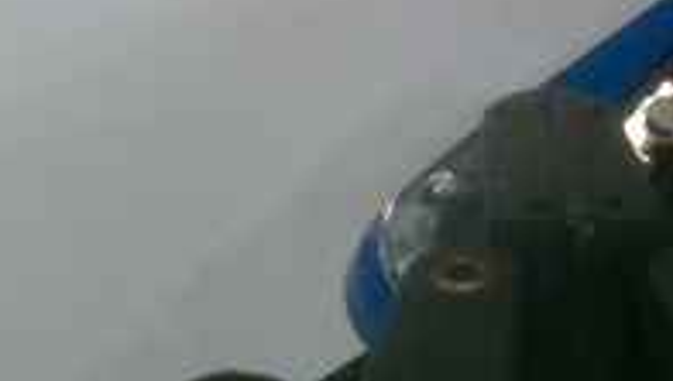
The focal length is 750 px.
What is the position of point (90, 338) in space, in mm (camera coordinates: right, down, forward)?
(-37, 22, 128)

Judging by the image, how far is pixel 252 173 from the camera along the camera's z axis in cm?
14.5

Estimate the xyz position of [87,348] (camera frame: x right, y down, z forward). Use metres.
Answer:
(-0.037, 0.024, 0.127)

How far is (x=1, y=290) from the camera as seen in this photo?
0.434 feet

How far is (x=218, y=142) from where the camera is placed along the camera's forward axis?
0.487 feet

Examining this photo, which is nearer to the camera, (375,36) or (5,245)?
(5,245)

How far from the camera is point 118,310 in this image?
0.428 ft

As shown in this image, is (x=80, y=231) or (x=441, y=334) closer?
(x=441, y=334)

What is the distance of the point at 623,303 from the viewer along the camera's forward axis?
0.064 m

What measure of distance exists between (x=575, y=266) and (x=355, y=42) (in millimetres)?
108

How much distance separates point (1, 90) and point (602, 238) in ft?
0.421

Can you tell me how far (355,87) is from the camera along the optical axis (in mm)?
156

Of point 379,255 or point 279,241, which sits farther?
point 279,241

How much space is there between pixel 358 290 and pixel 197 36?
7.2 centimetres

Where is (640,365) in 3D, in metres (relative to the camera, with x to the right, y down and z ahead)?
(0.026, 0.015, 0.062)

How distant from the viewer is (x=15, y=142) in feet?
0.486

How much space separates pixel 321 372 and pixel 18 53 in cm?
9.1

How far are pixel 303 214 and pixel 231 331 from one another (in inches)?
0.95

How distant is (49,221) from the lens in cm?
13.9

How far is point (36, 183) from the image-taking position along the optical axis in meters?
0.143

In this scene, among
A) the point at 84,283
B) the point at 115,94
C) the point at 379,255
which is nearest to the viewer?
the point at 379,255

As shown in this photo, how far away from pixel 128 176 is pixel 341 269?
0.141 feet

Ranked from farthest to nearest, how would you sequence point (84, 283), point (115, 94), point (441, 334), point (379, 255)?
point (115, 94) > point (84, 283) > point (379, 255) > point (441, 334)
